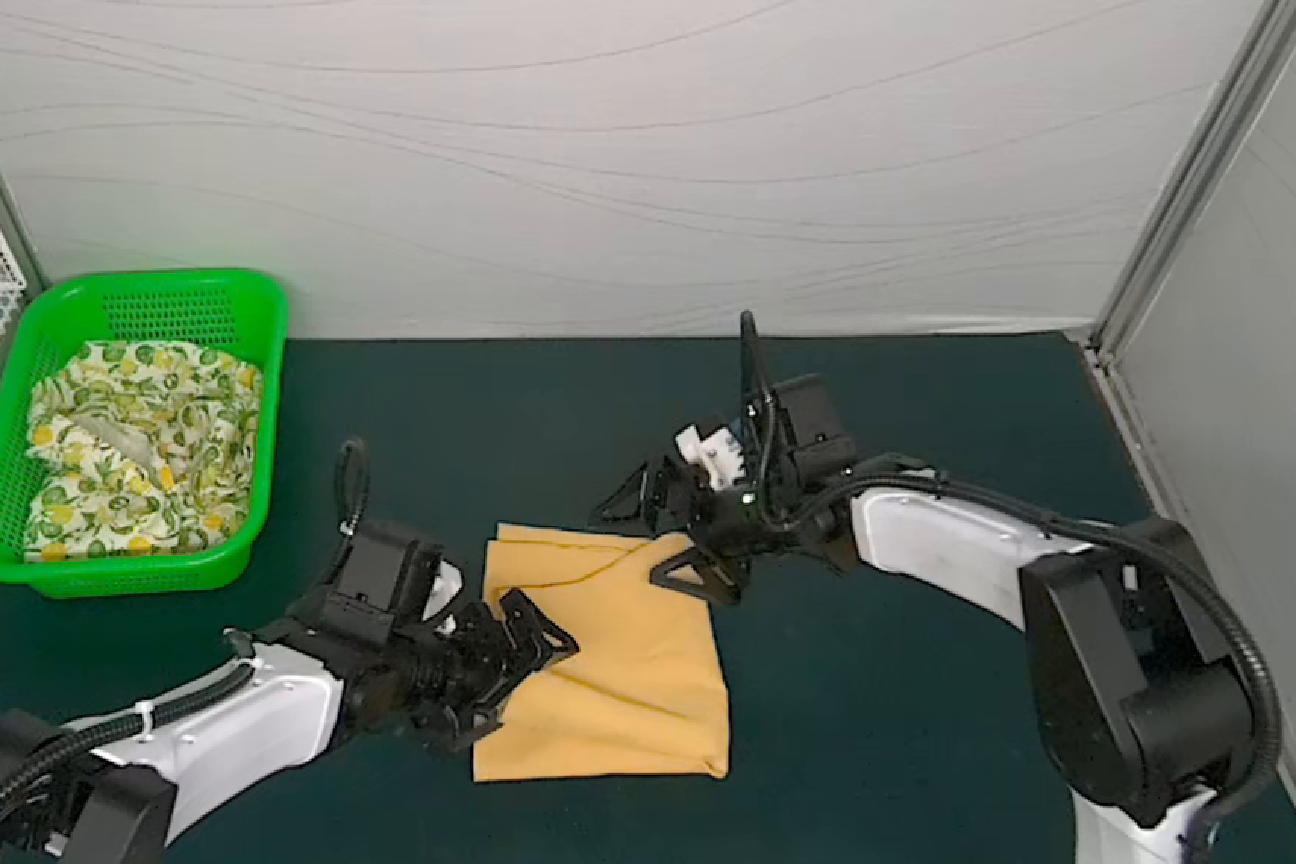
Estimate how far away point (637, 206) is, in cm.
115.1
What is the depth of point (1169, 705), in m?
0.55
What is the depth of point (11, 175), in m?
1.10
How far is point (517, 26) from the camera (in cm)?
96.5
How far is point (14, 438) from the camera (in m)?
1.05
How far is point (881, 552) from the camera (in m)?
0.72
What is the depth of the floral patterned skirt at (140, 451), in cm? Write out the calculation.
Actual size ~ 22.4 cm
Opposite edges: (23, 451), (256, 451)
Apparent size = 256 - 23 = 233 px
Focal length ~ 1110 px
Depth = focal length * actual size / apparent size = 1110 * 22.4 / 233 = 106.7 cm
